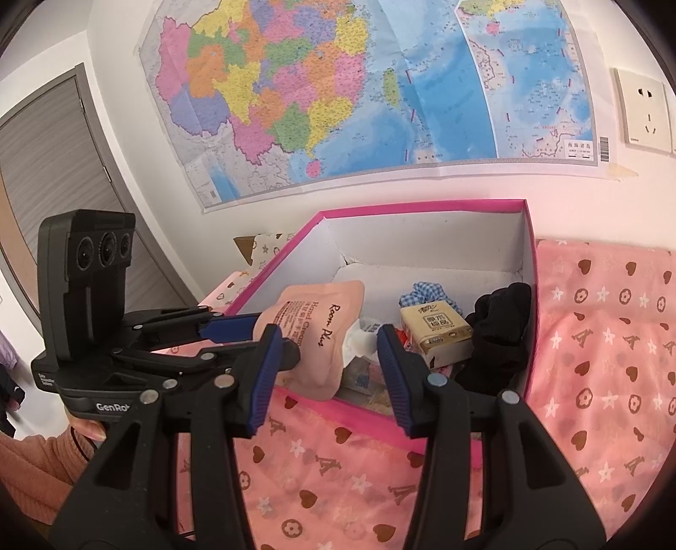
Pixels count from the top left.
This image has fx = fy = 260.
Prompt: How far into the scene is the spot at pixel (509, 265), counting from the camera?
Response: 26.7 centimetres

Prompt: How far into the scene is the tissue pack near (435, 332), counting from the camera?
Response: 19.9 centimetres

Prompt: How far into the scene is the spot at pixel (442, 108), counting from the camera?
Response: 23.0 centimetres

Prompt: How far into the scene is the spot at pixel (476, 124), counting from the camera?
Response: 21.9 centimetres

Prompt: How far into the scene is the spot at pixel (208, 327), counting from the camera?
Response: 16.2 centimetres

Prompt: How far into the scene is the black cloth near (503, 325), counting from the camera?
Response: 14.4 centimetres

